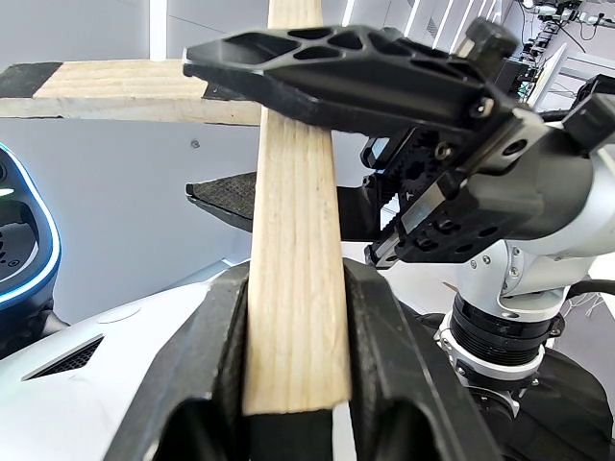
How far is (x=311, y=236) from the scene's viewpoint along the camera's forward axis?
7.9 cm

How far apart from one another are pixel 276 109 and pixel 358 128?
2.2cm

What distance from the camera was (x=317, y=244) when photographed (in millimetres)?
78

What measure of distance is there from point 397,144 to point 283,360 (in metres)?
0.09

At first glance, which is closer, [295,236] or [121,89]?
[295,236]

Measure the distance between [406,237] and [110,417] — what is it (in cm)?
11.4

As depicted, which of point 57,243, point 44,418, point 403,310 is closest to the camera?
point 403,310

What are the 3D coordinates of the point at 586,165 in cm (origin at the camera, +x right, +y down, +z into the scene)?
(10.3, -3.0, 10.5)

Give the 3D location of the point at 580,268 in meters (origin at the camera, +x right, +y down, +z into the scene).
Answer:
(0.155, 0.011, 0.163)

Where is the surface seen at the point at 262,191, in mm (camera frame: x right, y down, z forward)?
(-12, -17, 86)

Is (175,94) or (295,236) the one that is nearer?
(295,236)

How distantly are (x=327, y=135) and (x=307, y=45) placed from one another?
2.5 cm

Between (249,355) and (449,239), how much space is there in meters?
0.07

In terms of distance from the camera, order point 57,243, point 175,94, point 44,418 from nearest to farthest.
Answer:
1. point 44,418
2. point 175,94
3. point 57,243

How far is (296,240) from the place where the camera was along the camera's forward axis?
78mm

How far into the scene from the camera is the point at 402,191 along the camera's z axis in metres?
0.12

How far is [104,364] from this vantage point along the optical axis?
112mm

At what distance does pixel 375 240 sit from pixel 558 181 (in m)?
0.07

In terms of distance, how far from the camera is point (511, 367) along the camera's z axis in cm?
21.2

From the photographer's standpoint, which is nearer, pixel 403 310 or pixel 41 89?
pixel 403 310

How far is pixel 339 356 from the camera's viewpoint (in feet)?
0.21

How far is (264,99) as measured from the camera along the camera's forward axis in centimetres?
7.5

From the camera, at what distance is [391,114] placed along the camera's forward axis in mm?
71
